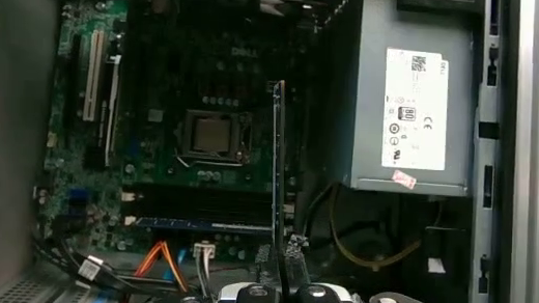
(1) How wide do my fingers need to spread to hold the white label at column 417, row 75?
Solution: 1.7 inches
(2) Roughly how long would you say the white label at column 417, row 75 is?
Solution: 3.0 inches
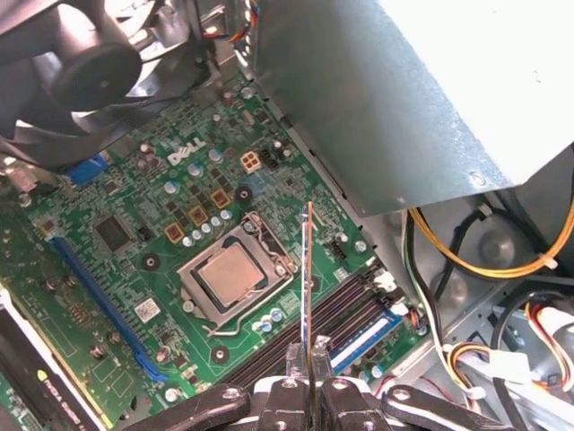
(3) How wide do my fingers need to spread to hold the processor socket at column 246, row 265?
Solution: 1.9 inches
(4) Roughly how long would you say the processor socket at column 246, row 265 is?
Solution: 2.7 inches
